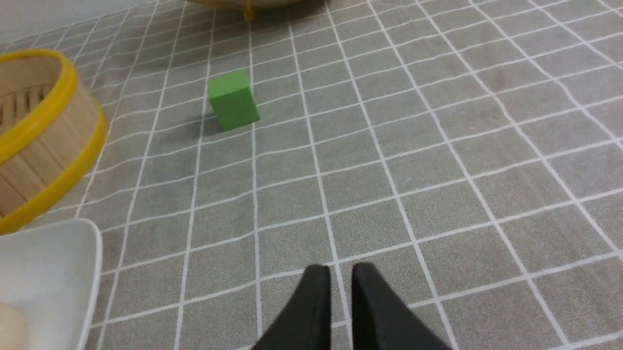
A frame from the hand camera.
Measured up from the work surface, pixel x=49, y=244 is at 1.7 cm.
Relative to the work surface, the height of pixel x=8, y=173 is 4.4 cm.
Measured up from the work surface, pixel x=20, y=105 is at 2.7 cm.
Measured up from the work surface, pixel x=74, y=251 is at 1.6 cm.
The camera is 21.8 cm above the work surface.
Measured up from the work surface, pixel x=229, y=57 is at 0.0 cm.
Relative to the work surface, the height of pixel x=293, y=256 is 0.0 cm.
